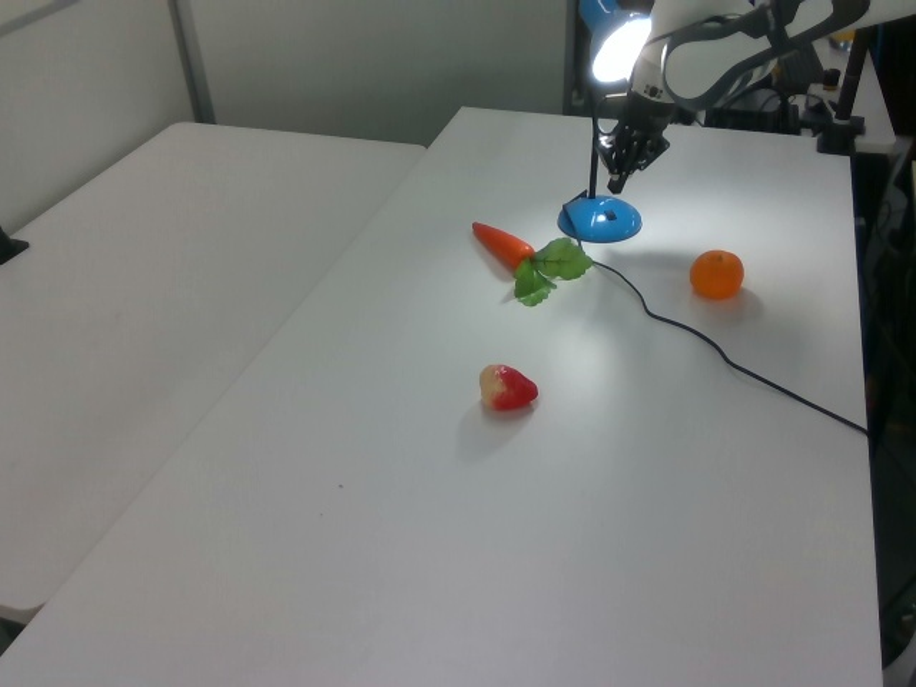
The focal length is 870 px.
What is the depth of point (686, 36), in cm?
105.3
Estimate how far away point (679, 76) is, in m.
1.057
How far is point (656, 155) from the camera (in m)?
1.328
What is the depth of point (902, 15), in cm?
95.0
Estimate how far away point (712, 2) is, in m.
1.103
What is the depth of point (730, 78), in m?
1.033
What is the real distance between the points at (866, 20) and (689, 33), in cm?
19.6
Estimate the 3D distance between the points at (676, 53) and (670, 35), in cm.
9.9
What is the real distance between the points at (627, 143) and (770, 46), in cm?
31.4
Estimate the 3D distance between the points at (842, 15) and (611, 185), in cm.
45.9
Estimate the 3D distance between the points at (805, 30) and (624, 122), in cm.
32.4
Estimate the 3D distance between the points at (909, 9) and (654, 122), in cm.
36.6
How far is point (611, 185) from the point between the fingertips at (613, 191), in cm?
2.2
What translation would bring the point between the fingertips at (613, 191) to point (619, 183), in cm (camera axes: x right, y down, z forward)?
0.4, -0.7, -2.5
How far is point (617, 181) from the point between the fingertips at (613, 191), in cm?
2.7
